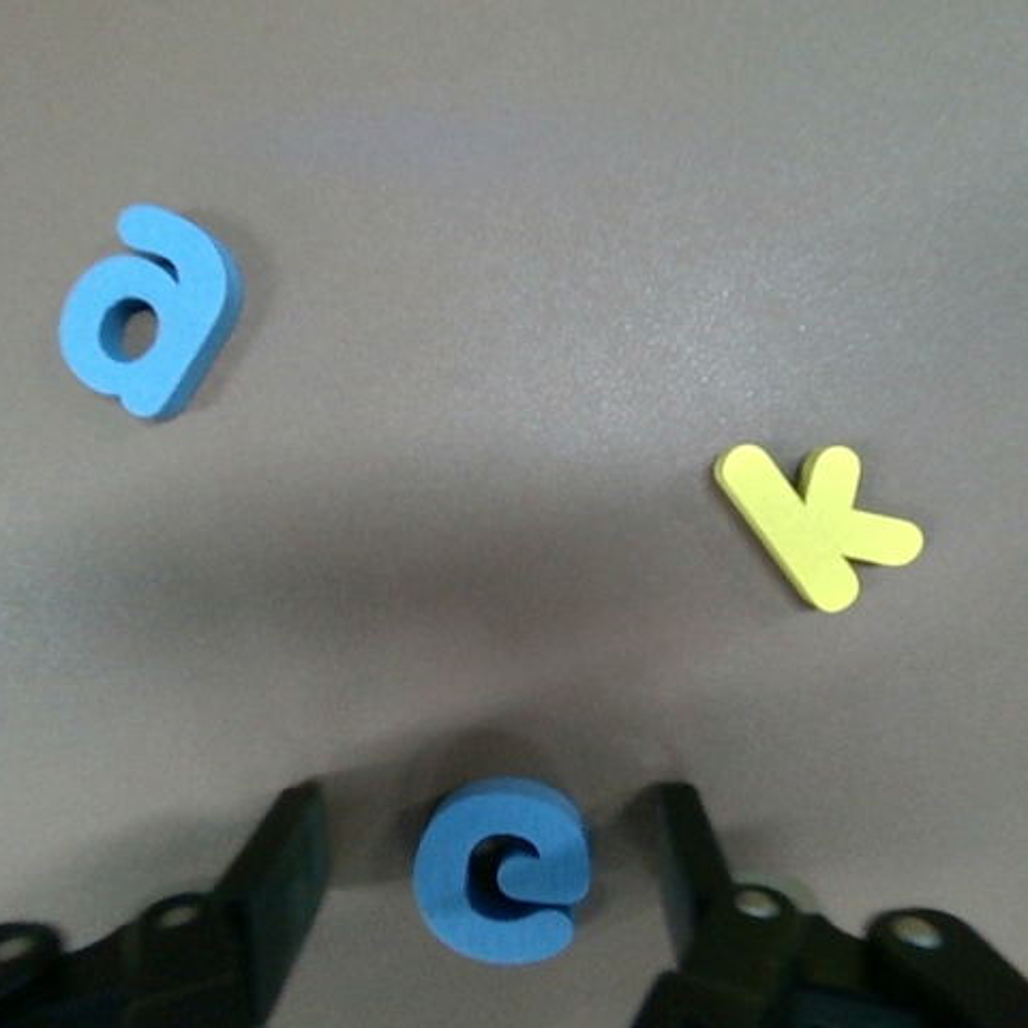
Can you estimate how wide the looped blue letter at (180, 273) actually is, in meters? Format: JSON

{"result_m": 0.025}

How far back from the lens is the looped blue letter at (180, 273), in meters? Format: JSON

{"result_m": 0.139}

